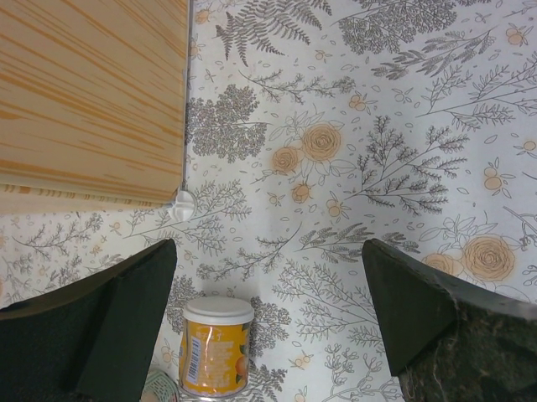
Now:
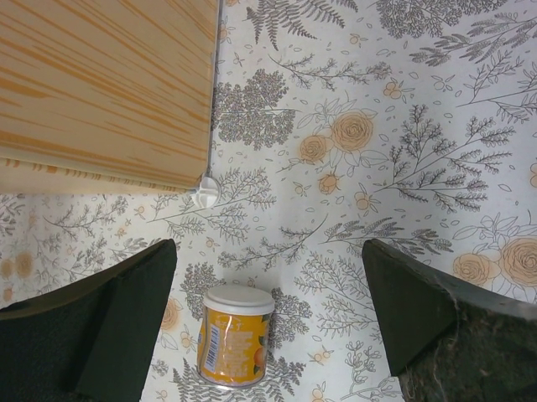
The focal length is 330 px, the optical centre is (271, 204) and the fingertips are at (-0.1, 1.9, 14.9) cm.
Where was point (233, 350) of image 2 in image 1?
[215, 361]
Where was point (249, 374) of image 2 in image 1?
[232, 384]
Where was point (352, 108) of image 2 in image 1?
[321, 120]
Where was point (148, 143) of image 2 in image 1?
[122, 160]
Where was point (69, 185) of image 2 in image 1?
[41, 204]
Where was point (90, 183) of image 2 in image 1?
[63, 202]
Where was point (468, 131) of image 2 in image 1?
[427, 139]
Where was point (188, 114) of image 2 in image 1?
[162, 130]
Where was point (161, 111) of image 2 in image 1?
[135, 128]
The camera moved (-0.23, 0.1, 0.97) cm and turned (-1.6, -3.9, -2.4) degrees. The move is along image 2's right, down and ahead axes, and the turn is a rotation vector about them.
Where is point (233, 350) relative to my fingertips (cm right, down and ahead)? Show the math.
Match in image 1: (215, 361)
Lens distortion: small
Without the rotation = (215, 361) rotated by (1.6, 3.9, 2.4) degrees = (232, 346)
Parallax in y = 346 − 350 = -4 px, too small to triangulate
Estimated depth ≈ 27.6 cm
Right of the camera ≈ -3.2 cm
Down from the camera ≈ 12.4 cm
From the fingertips = (right, down, depth) − fingertips = (-3.2, 12.4, 27.6) − (-0.1, 1.9, 14.9) = (-3.1, 10.5, 12.7) cm
Between the fingers? no
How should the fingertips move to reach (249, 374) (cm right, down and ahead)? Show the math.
Match in image 1: (232, 384)
Lens distortion: small
Without the rotation = (232, 384) rotated by (1.6, 3.9, 2.4) degrees = (248, 370)
Parallax in y = 370 − 374 = -4 px, too small to triangulate
Estimated depth ≈ 28.0 cm
Right of the camera ≈ -1.9 cm
Down from the camera ≈ 14.6 cm
From the fingertips = (right, down, depth) − fingertips = (-1.9, 14.6, 28.0) − (-0.1, 1.9, 14.9) = (-1.8, 12.7, 13.1) cm
Between the fingers? no
